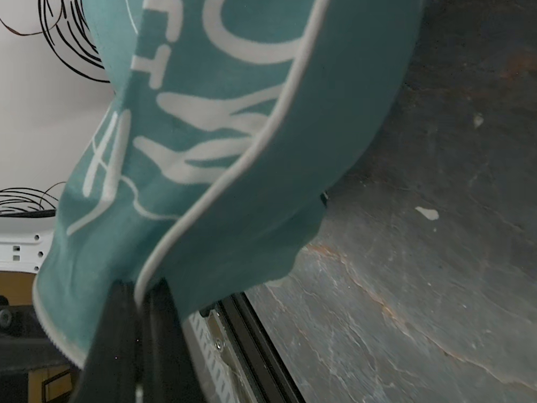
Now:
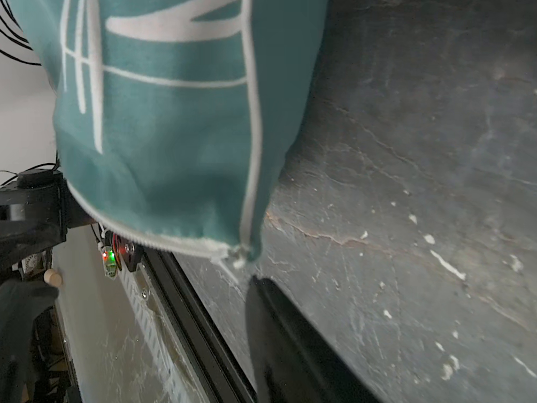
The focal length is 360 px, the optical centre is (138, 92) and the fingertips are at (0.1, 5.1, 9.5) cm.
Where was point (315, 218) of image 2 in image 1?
[463, 340]
